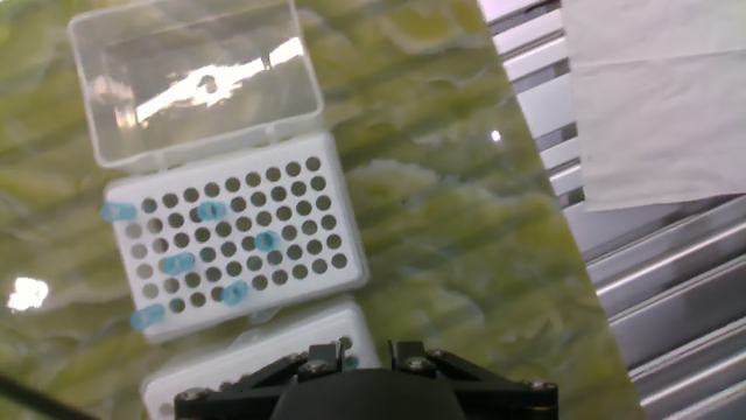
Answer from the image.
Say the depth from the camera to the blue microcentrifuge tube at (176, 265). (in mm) 253 millimeters
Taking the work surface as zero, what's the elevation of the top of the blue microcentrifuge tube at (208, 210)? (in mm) 66 millimeters
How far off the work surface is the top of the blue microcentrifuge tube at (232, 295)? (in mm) 64 millimeters
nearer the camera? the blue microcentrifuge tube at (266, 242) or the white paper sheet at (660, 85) the blue microcentrifuge tube
